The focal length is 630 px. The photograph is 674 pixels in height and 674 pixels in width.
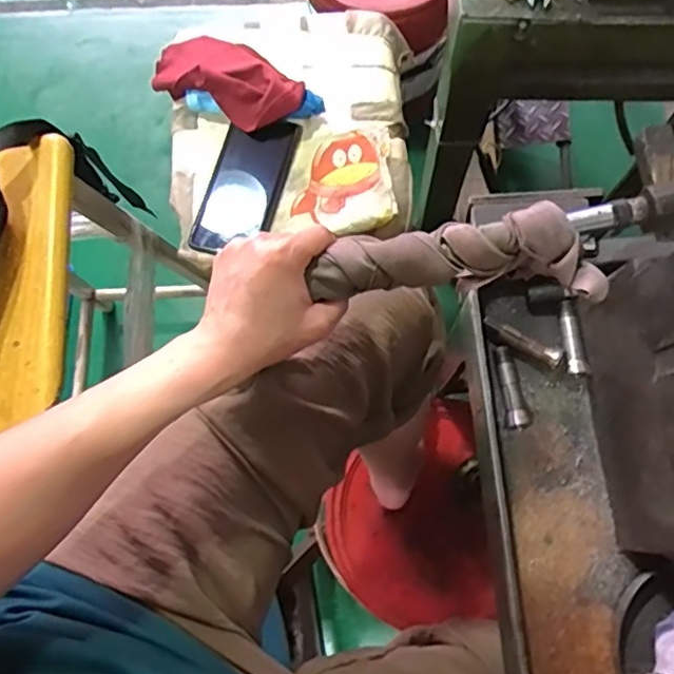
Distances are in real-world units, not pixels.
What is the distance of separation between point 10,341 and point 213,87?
32.6 centimetres

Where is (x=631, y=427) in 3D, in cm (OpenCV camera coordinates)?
(24.2, 7.4, 51.5)

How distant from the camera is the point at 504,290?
0.62 meters

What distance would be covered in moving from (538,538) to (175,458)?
0.32 meters

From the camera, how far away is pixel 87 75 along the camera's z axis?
1.45m

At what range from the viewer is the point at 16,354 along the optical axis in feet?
1.93

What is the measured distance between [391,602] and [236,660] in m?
0.44

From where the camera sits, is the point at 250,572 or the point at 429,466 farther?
the point at 429,466

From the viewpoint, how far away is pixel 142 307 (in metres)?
0.85

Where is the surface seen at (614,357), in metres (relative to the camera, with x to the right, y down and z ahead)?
(0.240, 0.017, 0.539)

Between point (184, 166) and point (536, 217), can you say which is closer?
point (536, 217)

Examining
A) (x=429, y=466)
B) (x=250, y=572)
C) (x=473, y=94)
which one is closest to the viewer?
(x=250, y=572)

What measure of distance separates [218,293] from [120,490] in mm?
158

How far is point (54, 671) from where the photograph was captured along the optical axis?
0.35m

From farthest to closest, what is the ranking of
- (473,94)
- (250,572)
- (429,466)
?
(429,466), (473,94), (250,572)

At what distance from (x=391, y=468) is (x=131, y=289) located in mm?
414

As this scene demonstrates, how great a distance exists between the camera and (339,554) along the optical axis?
33.48 inches

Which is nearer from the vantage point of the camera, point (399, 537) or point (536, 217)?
point (536, 217)

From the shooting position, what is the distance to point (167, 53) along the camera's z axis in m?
0.71

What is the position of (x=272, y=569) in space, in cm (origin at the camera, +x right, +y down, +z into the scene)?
(-4.6, 16.5, 46.1)

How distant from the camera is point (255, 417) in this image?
0.44 meters

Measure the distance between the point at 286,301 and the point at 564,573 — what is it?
362mm

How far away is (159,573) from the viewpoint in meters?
0.41
